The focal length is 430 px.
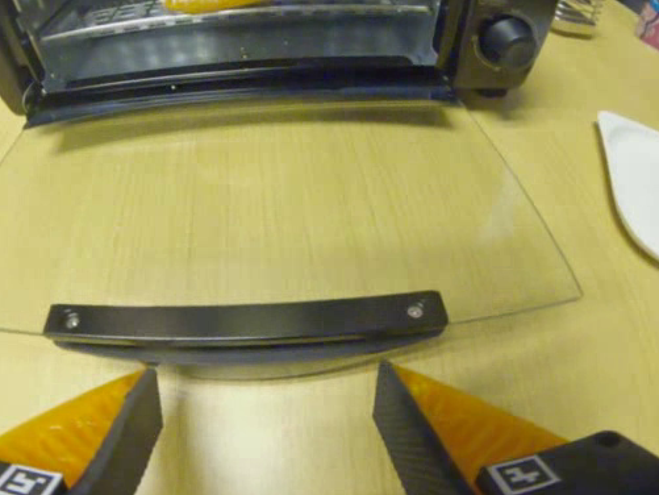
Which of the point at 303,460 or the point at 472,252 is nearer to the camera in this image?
the point at 303,460

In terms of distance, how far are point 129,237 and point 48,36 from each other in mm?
166

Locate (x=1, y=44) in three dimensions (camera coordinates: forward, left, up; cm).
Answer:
(16.8, 18.6, 13.3)

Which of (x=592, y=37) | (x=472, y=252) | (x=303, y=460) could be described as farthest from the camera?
(x=592, y=37)

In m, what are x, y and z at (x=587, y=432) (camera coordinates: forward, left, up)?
(0.159, -0.126, -0.102)

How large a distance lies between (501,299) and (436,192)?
0.077m

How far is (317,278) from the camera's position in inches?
7.72

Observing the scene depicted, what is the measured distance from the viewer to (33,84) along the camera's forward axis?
0.206m

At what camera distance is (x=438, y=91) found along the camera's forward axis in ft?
0.813

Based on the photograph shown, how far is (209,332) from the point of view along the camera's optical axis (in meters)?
0.152

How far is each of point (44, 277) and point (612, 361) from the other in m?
0.293

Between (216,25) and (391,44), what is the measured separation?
0.112 metres

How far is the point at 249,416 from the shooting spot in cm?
15.5

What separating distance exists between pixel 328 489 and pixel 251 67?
24.9 cm

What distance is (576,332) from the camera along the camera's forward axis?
7.48 inches

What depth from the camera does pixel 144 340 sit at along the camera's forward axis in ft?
0.490

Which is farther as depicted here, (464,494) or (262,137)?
(262,137)

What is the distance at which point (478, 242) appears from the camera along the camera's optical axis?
8.54 inches

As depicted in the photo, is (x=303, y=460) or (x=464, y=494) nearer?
(x=464, y=494)

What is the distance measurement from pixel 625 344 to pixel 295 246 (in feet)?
0.620

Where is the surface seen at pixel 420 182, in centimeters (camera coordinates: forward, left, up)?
(23.7, -5.2, 4.1)

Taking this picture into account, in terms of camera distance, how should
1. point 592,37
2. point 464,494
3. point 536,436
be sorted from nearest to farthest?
point 464,494
point 536,436
point 592,37

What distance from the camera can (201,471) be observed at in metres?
0.139
